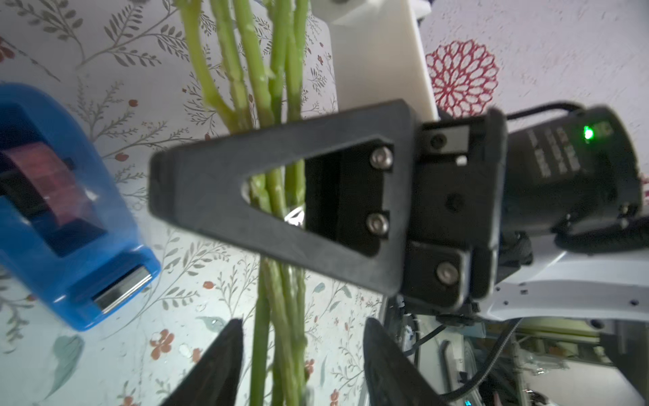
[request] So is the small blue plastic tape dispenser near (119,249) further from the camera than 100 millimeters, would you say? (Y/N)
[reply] Y
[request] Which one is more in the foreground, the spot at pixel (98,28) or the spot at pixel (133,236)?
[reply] spot at pixel (133,236)
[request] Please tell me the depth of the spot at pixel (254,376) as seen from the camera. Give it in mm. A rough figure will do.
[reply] 83
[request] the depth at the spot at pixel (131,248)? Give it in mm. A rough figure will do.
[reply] 146
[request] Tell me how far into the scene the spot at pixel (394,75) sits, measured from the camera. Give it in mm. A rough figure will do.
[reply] 102
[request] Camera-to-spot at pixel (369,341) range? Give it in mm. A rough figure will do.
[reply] 77
